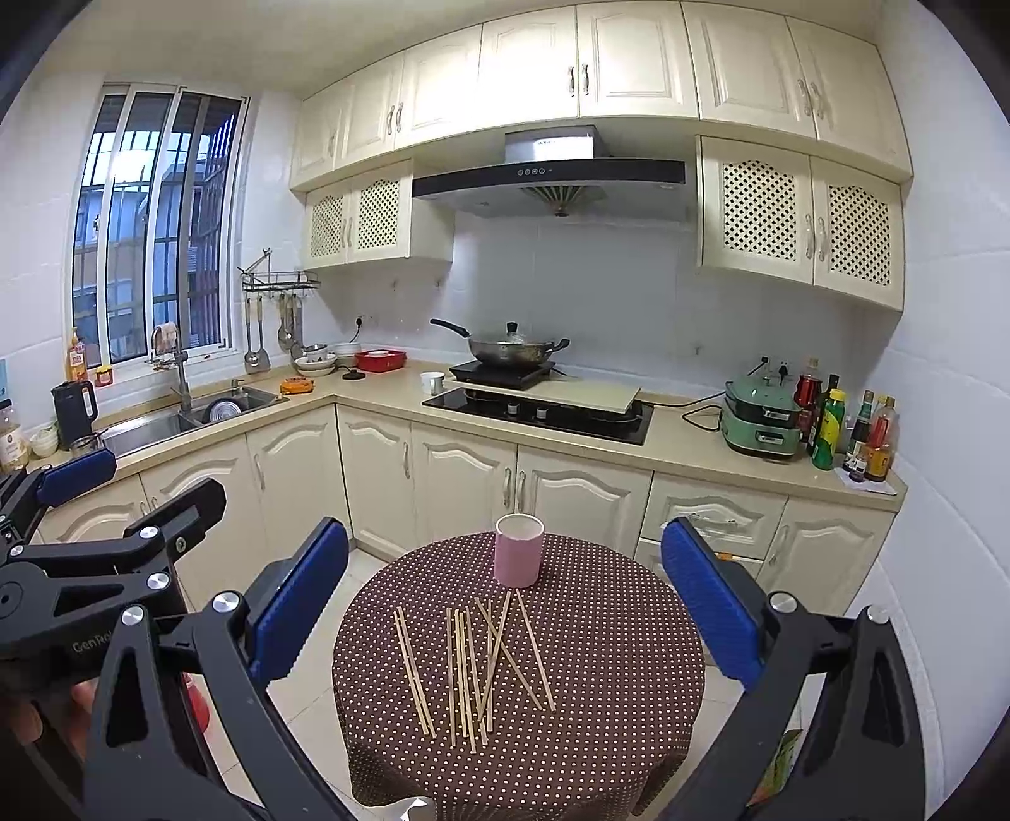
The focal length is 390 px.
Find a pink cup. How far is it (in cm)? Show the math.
Pixel: (517, 525)
Edge pixels: (495, 549), (542, 551)
Span in pixels = √((542 - 495)² + (551 - 549)²) = 47 px
True span ≈ 7.5 cm
Distance from the camera = focal length · true span / span in pixels = 390 · 7.5 / 47 = 62.2 cm
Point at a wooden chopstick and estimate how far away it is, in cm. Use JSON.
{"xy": [517, 591], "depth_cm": 60.2}
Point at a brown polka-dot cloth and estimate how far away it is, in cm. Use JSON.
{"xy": [615, 634], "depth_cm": 50.2}
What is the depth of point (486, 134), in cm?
106.0
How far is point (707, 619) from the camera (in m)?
0.08
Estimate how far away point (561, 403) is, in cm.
115.1
